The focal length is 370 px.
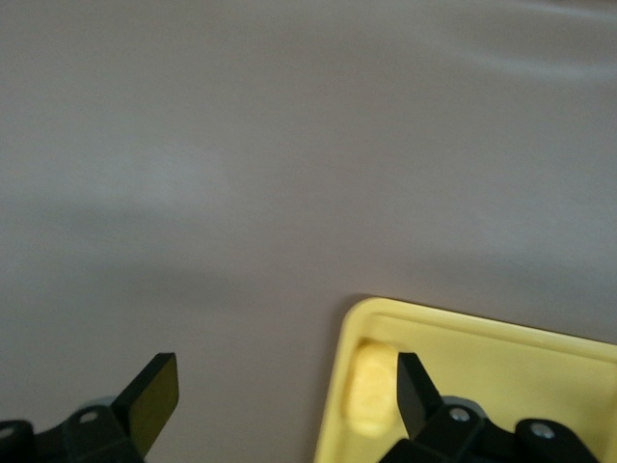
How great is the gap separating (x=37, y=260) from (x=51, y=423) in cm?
19.6

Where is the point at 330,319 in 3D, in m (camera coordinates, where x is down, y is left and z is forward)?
(0.093, -0.021, 0.413)

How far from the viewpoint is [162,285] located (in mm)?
429

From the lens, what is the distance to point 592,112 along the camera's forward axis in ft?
1.25

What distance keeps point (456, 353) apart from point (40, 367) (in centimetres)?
48.4

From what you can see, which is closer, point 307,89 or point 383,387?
point 383,387

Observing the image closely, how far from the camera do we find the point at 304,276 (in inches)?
16.30

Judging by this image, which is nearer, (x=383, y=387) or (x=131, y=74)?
(x=383, y=387)

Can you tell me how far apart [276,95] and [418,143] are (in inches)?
6.46

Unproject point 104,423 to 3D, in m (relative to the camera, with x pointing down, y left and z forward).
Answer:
(0.052, 0.057, 0.103)

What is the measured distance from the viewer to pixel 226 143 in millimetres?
418

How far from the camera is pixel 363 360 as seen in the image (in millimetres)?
377

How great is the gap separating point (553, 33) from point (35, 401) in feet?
2.34

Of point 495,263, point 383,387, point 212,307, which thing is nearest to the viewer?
point 383,387

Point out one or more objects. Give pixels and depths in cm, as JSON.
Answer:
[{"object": "tray", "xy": [491, 363], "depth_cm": 39.9}]

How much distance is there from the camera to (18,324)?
1.462 ft

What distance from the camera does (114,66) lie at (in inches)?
16.85

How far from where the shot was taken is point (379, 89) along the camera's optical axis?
402mm
